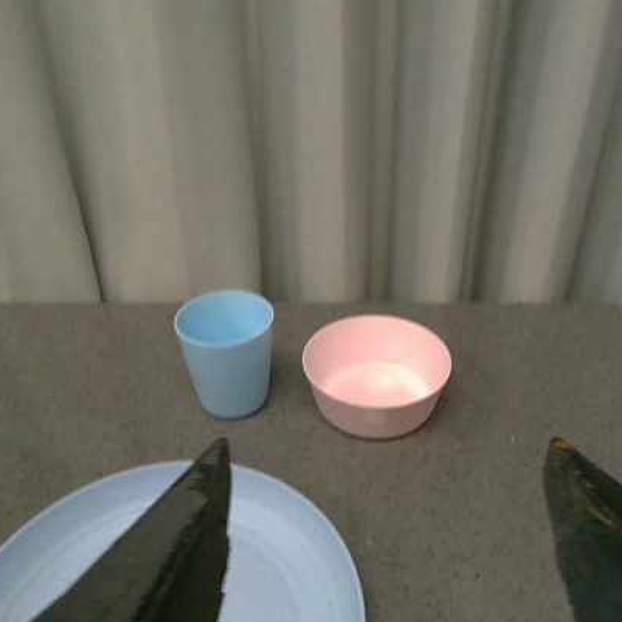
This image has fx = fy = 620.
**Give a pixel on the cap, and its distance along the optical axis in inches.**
No cap visible

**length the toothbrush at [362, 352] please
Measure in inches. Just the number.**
Not in the image

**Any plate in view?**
Yep

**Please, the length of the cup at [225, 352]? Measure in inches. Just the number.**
4

